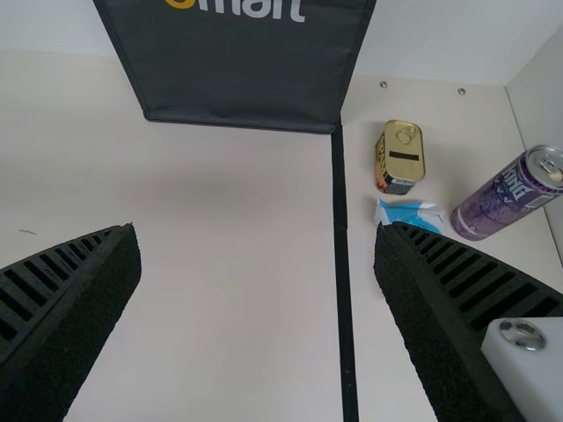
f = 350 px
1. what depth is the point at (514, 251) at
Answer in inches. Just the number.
18.8
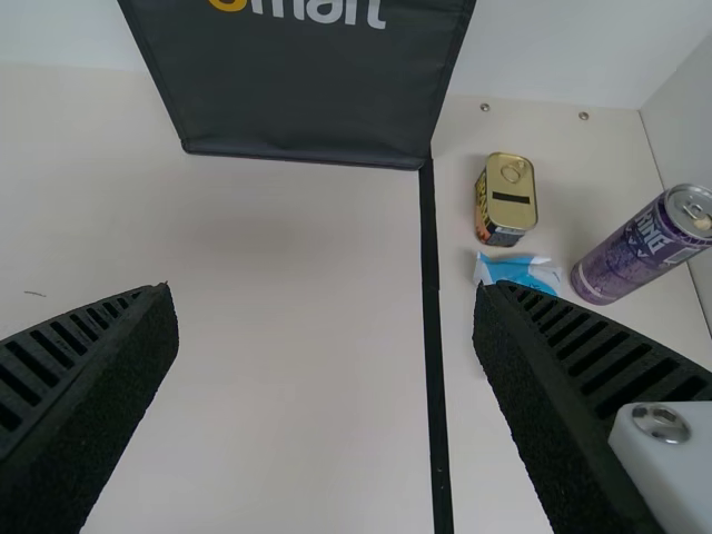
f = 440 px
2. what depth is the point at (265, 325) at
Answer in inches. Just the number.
17.4
